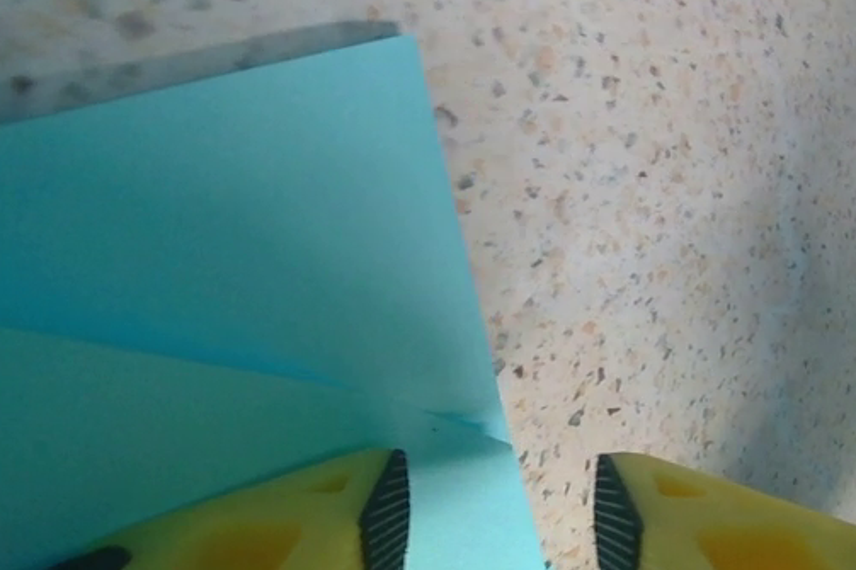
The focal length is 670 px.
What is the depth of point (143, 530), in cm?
6.7
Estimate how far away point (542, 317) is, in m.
0.117
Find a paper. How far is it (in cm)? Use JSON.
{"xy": [256, 218], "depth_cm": 7.6}
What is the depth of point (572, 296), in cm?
12.3
